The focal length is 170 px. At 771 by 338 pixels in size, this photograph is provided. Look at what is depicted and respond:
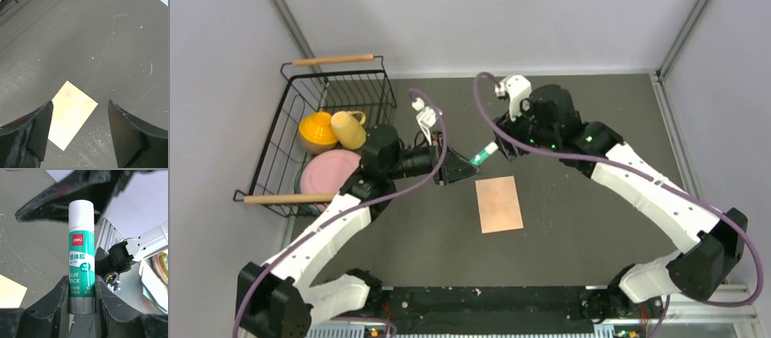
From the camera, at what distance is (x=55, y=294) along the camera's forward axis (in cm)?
9.9

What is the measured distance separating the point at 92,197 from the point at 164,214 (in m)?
0.711

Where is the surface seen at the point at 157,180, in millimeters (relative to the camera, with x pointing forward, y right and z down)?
(670, 287, -287)

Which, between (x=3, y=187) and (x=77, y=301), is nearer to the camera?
(x=77, y=301)

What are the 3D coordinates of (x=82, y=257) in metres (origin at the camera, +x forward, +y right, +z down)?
(0.122, -0.001, 0.003)

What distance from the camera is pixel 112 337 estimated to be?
61mm

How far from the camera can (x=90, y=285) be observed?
12.1 cm

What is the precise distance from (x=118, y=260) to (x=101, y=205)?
376 mm

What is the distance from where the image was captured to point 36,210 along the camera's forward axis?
156 millimetres

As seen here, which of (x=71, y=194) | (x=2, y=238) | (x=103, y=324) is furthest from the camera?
(x=2, y=238)

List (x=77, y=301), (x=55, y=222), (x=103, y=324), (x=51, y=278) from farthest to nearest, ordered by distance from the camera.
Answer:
(x=55, y=222), (x=51, y=278), (x=77, y=301), (x=103, y=324)

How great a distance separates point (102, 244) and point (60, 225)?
8.37 inches

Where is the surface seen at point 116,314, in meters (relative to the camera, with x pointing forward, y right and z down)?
(0.071, 0.014, 0.026)

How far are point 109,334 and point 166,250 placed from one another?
113.3 centimetres

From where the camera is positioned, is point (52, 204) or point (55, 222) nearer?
point (52, 204)

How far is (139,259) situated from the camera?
0.496 meters

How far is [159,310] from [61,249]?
57.0cm

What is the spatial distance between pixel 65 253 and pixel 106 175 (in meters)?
0.426

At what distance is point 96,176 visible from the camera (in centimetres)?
12.9

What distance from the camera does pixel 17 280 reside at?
0.393 metres

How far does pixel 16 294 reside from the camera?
37.7cm

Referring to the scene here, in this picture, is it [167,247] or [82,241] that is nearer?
[82,241]

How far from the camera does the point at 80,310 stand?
117mm
